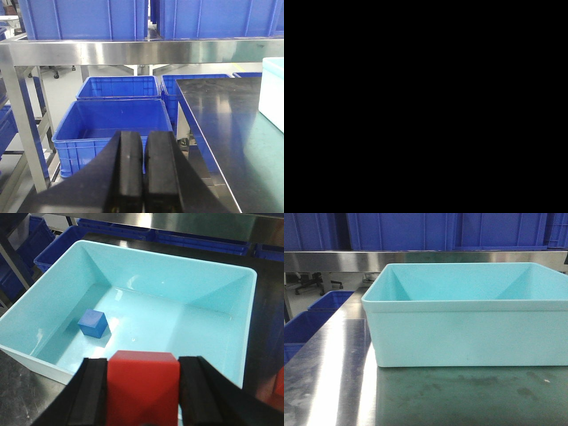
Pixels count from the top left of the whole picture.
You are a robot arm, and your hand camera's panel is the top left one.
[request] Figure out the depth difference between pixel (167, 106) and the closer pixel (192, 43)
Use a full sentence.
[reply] Seen from the camera, pixel (167, 106) lies further off than pixel (192, 43) by about 46.5 centimeters.
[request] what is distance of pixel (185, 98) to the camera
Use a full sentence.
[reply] Relative to the camera, pixel (185, 98) sits at a depth of 49.3 centimeters.
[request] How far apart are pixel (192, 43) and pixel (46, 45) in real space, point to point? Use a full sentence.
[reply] The distance of pixel (192, 43) from pixel (46, 45) is about 36.9 centimeters.
